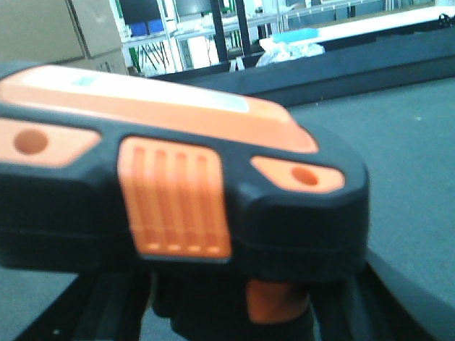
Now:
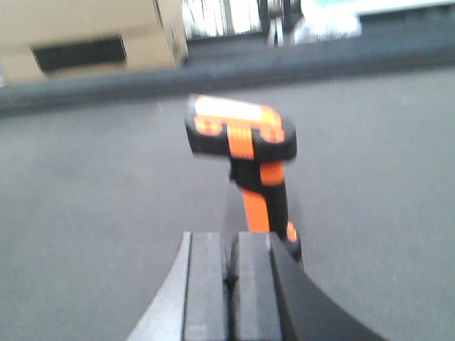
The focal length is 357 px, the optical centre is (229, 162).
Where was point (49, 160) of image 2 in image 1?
out of view
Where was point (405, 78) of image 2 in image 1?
[404, 93]
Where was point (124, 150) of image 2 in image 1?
hidden
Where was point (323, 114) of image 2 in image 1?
hidden
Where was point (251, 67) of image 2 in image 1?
hidden
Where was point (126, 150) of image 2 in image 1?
hidden
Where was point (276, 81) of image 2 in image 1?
hidden
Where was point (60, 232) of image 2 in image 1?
out of view
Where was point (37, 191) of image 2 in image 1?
out of view
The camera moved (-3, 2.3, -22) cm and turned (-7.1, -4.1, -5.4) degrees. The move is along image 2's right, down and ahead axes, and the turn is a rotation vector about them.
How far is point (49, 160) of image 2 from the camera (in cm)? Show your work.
In image 1: out of view, so can't triangulate
Depth ≈ 72.5 cm
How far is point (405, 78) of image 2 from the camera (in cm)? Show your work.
In image 1: (404, 93)
Lens distortion: small
Without the rotation = (404, 93) rotated by (7.1, 4.1, 5.4) degrees = (451, 61)
Disparity in x = 451 − 405 = 46 px
Pixels from centre = 451 − 229 = 222 px
Depth = (focal length × move right − pixels from centre × move ahead) / disparity = (357 × (-3) − 222 × (-22)) / 46 = (-1071 − (-4884)) / 46 = 3813 / 46 = 82.9 cm
